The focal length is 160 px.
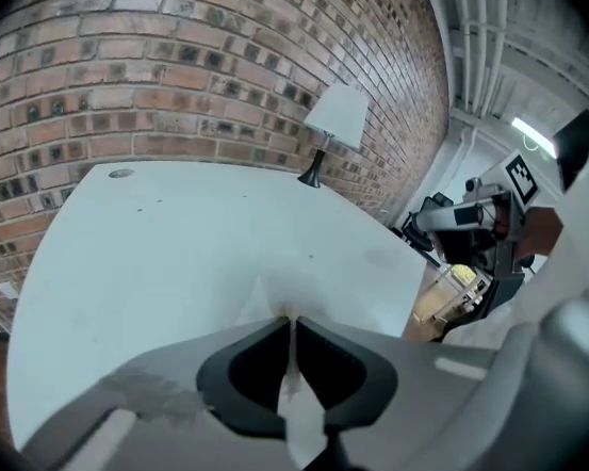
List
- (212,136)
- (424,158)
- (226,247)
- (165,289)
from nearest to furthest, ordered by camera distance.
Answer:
(165,289) < (226,247) < (212,136) < (424,158)

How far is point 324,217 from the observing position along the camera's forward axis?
0.390 meters

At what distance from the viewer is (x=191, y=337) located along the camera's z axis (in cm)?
10.5

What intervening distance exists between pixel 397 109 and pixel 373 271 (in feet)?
3.915

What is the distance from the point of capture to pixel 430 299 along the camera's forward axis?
168.3cm

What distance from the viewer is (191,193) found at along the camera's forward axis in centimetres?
27.0

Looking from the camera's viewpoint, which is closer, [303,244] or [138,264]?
[138,264]

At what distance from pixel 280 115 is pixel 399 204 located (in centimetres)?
253.1

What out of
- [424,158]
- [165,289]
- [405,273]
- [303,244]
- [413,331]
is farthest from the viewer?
[424,158]

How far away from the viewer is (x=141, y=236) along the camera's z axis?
154mm

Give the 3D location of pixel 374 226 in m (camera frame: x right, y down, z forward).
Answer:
(0.257, -0.029, 0.493)

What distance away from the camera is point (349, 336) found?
0.077m

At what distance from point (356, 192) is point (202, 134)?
1062mm

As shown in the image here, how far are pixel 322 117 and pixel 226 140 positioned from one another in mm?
305

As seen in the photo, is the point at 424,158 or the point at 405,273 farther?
the point at 424,158

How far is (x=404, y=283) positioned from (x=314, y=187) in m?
0.450

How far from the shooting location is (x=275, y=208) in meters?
0.338

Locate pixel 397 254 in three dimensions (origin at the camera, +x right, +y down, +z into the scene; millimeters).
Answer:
(274, 49, 389)

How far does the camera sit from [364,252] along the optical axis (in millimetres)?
327

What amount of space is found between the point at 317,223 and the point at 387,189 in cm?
158.5

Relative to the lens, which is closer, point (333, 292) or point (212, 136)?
point (333, 292)

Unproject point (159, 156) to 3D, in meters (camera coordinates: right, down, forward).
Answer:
(-0.370, -0.222, 0.334)

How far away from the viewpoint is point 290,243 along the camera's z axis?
25.7 centimetres
